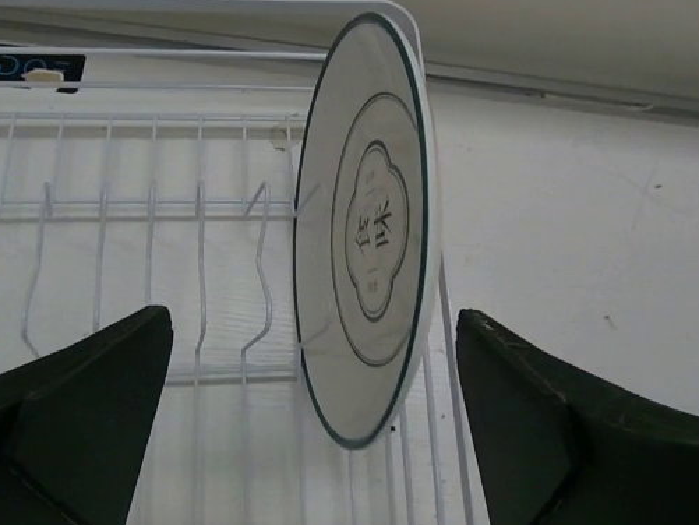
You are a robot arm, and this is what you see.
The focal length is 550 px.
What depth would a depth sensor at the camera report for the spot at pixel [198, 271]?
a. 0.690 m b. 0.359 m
b
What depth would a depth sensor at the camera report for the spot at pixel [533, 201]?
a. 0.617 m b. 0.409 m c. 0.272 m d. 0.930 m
b
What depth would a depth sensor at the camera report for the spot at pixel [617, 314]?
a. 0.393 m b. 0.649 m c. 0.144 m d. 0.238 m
a
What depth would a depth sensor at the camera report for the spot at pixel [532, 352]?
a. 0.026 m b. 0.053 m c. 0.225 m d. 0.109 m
d
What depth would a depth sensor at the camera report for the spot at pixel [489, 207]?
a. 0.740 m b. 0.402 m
b
